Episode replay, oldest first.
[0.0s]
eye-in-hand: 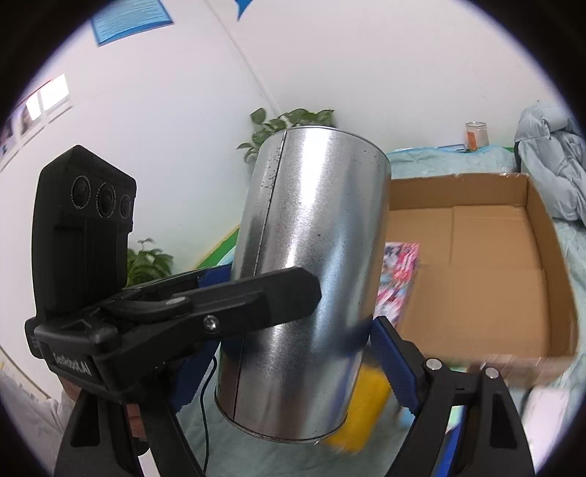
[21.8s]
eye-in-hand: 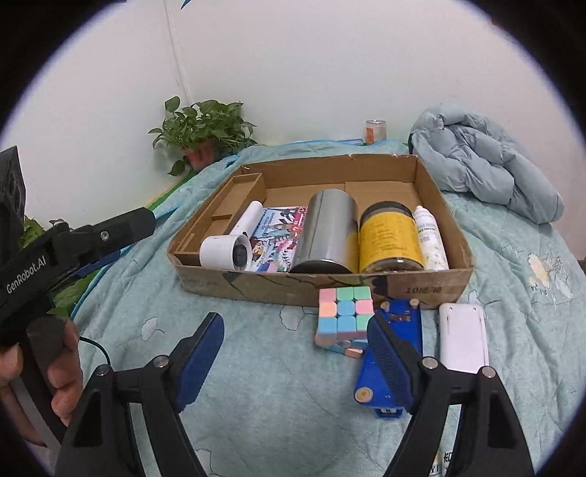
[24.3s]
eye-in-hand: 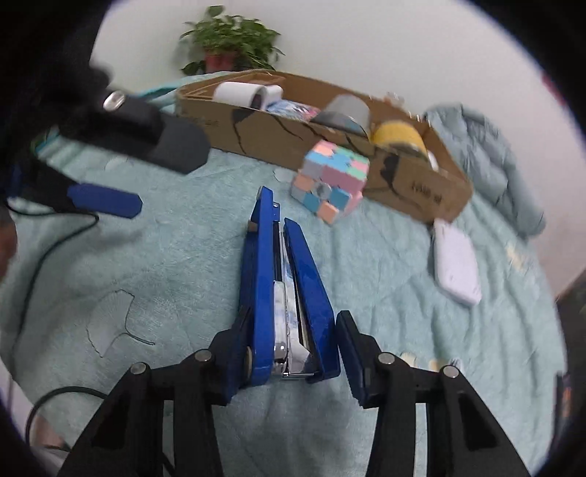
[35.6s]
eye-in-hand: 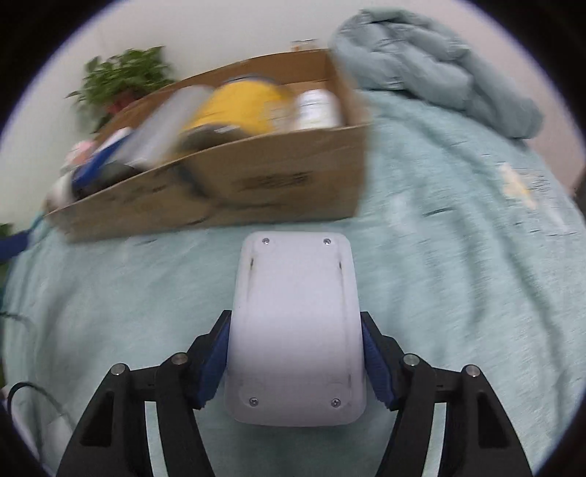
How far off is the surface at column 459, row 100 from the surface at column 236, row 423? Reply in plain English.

A string stretched from the surface at column 236, row 423 to the surface at column 459, row 100 would measure 0.582 meters.

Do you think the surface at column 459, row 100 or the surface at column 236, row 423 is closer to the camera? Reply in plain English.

Checking the surface at column 459, row 100 against the surface at column 236, row 423, the one with less depth is the surface at column 236, row 423.

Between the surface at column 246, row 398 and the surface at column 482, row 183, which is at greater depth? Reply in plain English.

Of the two, the surface at column 246, row 398 and the surface at column 482, row 183, the farther is the surface at column 482, row 183.

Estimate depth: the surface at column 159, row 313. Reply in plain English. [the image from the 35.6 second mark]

Measured from the camera, the surface at column 159, row 313 is 0.174 meters away.

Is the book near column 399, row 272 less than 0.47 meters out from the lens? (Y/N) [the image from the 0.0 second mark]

Y

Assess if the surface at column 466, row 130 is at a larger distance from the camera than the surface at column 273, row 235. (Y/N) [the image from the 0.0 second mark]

Y

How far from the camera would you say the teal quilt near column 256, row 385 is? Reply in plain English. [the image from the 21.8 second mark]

Measured from the camera, the teal quilt near column 256, row 385 is 0.245 meters away.

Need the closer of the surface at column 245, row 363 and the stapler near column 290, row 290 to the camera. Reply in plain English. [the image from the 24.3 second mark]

Comparing how far the surface at column 245, row 363 and the stapler near column 290, row 290 are from the camera, the nearer is the surface at column 245, row 363.

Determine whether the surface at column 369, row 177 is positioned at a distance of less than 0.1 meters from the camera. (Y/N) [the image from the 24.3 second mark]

N

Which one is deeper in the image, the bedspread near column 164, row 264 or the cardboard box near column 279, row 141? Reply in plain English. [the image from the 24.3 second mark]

Ranking the cardboard box near column 279, row 141 and the bedspread near column 164, row 264 by depth, the farther comes out as the cardboard box.

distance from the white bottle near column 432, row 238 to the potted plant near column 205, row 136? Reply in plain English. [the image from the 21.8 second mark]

The distance separating the white bottle near column 432, row 238 and the potted plant near column 205, row 136 is roughly 0.899 meters.

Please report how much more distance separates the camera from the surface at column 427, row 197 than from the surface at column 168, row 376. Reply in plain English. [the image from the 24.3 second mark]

The front-to-back separation from the surface at column 168, row 376 back to the surface at column 427, row 197 is 0.183 meters.

